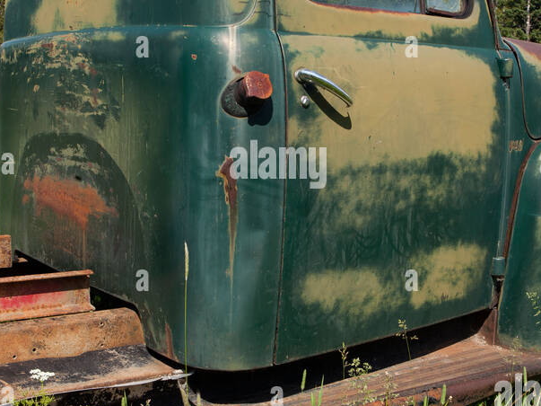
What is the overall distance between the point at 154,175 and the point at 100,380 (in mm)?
602

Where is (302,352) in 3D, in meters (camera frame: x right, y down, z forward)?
(0.10, 0.46, 2.23)

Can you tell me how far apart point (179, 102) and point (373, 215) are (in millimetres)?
718

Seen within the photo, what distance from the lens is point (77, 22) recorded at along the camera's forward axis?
2.57m

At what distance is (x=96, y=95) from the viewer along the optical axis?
7.79 feet

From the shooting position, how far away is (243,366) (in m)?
2.11

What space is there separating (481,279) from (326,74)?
1.07 metres

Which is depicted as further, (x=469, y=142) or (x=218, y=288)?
(x=469, y=142)

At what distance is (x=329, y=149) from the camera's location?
2194 millimetres

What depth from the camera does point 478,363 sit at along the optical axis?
2.61 m

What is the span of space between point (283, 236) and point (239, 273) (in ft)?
0.57

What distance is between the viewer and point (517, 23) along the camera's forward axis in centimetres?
4125

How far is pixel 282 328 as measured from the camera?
2174 mm

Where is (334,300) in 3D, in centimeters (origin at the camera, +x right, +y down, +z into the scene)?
(20, 30, 228)

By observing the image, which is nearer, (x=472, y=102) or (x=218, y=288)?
(x=218, y=288)

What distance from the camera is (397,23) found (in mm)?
2462

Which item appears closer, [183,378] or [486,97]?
[183,378]

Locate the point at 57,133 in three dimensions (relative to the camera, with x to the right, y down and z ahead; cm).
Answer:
(-75, -24, 259)

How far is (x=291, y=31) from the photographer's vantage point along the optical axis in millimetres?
2162

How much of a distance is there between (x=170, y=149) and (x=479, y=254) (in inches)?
50.1

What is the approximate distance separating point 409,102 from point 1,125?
1646mm
